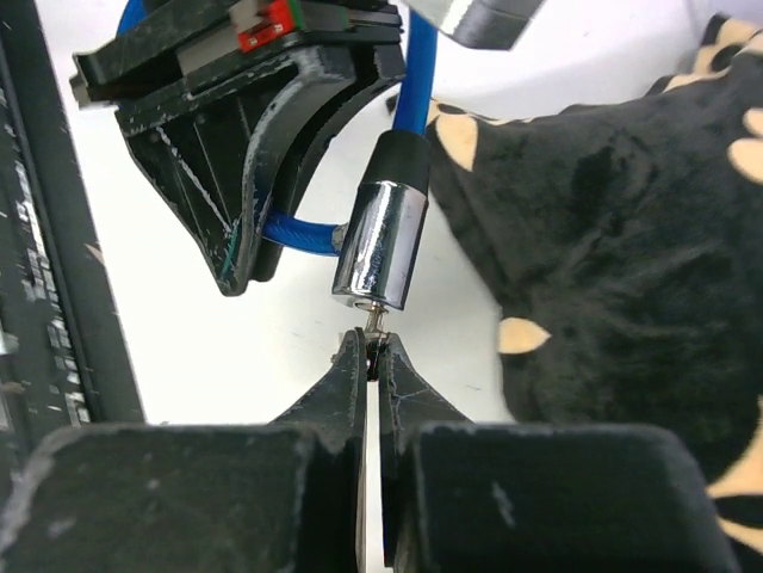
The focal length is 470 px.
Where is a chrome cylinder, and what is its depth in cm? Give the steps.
Location: (379, 247)
Endpoints: (365, 308), (395, 183)
Span in pixels = √((395 - 365)² + (308 - 183)²) = 129 px
Physical span ≈ 4.2 cm
Depth = focal length × physical span / span in pixels = 470 × 4.2 / 129 = 15.3 cm
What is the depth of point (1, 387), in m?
0.40
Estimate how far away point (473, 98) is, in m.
0.50
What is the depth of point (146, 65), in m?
0.15
